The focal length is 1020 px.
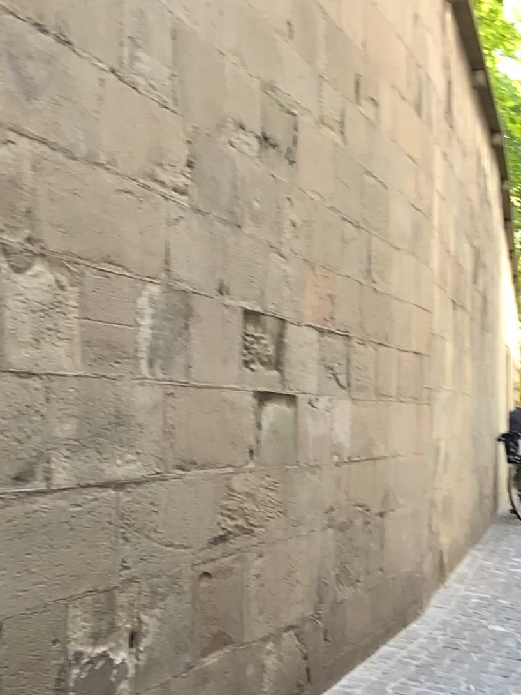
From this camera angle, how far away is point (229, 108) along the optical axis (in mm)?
3770

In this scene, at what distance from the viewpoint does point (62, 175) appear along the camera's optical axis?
2.70m

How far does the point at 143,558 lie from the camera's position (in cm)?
304

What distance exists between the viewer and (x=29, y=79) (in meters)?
2.58

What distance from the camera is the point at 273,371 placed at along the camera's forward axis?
4099 millimetres

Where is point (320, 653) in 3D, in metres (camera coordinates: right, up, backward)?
(0.27, -1.39, -4.54)

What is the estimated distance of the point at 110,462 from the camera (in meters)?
2.87

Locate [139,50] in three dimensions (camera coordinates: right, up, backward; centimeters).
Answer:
(-37, 89, -313)

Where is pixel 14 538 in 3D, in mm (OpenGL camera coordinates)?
(-598, -465, -2437)

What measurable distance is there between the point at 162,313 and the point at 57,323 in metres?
0.60

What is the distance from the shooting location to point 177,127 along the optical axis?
11.0 ft

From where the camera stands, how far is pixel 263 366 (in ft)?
13.1

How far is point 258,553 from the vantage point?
3.89 meters
